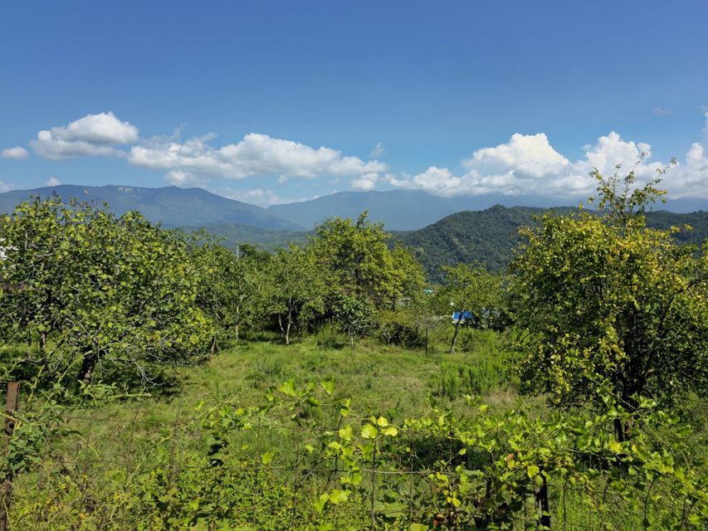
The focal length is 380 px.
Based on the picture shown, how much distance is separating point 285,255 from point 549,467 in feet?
101

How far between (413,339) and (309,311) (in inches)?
319

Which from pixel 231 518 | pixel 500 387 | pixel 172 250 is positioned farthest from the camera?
pixel 500 387

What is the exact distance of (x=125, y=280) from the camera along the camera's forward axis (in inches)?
476

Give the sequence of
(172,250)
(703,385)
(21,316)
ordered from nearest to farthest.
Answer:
(703,385)
(21,316)
(172,250)

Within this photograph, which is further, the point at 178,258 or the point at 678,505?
the point at 178,258

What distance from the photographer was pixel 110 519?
3.67 m

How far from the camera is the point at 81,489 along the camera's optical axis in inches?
158

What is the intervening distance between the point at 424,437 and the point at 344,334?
83.1 feet

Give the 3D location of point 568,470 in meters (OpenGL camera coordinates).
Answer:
(1.71, -1.64, -2.97)

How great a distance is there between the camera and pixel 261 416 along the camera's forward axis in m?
3.13

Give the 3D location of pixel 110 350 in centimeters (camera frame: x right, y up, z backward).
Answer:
(-685, -241, -1069)

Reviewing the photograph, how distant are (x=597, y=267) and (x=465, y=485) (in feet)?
22.4

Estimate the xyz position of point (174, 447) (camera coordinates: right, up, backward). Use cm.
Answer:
(-192, -196, -407)

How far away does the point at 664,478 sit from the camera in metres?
3.02

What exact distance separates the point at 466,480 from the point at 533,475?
498mm

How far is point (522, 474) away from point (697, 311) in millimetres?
6630

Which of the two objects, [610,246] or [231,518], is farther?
[610,246]

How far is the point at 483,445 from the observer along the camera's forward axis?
313cm

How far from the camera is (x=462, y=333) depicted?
30.7 m

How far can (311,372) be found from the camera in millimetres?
18397

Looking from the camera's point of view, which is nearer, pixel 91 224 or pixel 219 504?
pixel 219 504

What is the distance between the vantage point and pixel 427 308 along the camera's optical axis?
1097 inches
